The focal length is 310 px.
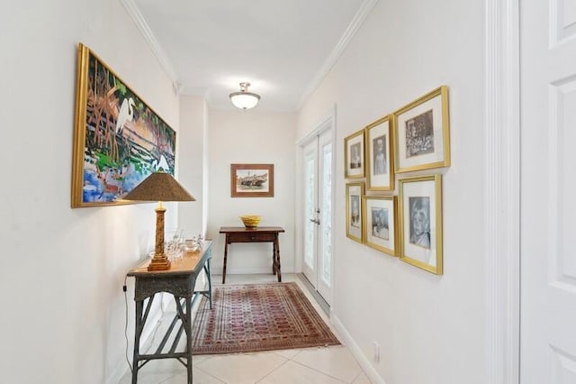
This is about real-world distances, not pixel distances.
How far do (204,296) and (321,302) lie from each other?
4.81 ft

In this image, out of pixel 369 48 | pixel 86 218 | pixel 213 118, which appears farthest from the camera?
pixel 213 118

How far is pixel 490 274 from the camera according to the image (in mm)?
1087

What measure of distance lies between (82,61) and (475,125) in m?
1.82

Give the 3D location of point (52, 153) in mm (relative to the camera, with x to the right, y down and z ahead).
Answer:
(-1032, -168, 1339)

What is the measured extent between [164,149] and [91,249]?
1.63m

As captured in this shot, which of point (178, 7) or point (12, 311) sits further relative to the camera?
point (178, 7)

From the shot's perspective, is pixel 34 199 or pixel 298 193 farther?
pixel 298 193

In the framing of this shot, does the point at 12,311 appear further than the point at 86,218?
No

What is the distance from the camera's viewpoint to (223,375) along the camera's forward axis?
2.21 m

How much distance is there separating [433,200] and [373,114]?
2.97 feet

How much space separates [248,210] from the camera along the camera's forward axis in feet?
16.3

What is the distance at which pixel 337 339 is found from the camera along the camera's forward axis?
2721 millimetres

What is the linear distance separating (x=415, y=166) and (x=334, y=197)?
148 centimetres

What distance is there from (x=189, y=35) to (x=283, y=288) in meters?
3.19

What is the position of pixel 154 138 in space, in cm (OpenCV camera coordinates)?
(-122, -49, 278)

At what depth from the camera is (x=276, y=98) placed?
4.45m

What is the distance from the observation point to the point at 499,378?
1.06 m

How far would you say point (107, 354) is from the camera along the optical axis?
1.92 meters

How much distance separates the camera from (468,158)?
122 centimetres

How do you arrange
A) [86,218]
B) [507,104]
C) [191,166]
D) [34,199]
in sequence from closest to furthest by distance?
[507,104]
[34,199]
[86,218]
[191,166]

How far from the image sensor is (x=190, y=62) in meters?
3.24

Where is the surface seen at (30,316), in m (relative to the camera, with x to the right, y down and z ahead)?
(-1.01, 0.49, 1.19)
